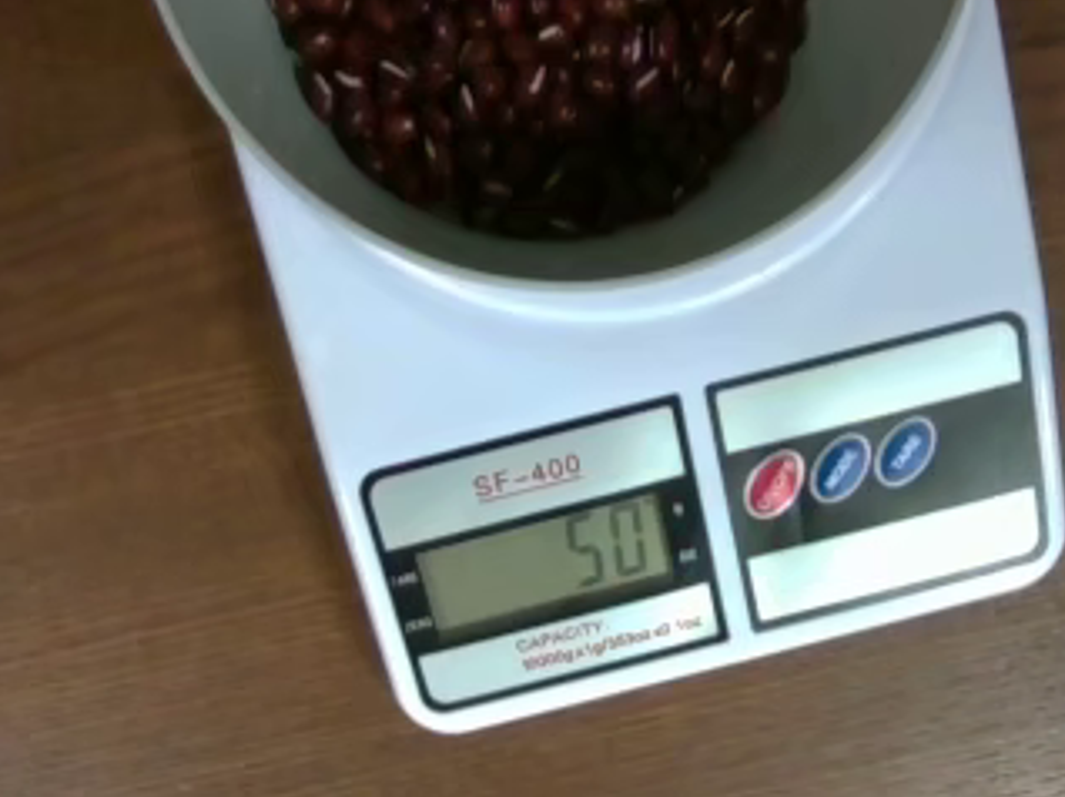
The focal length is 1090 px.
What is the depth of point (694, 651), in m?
0.239
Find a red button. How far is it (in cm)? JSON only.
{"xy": [778, 480], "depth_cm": 23.1}
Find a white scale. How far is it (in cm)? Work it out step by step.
Location: (681, 480)
Opposite edges: (323, 452), (1035, 264)
Size in the image = sqrt((1035 - 323)^2 + (452 - 264)^2) = 736 px
Physical size ≈ 15.1 cm
Depth = focal length * physical size / size in the image = 1090 * 15.1 / 736 = 22.4 cm
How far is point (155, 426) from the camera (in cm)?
24.0
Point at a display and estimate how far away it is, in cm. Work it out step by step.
Location: (584, 554)
Opposite edges: (429, 595), (665, 533)
Size in the image = sqrt((665 - 429)^2 + (595 - 533)^2) = 244 px
Physical size ≈ 5.2 cm
Depth = focal length * physical size / size in the image = 1090 * 5.2 / 244 = 23.2 cm
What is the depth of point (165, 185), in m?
0.233
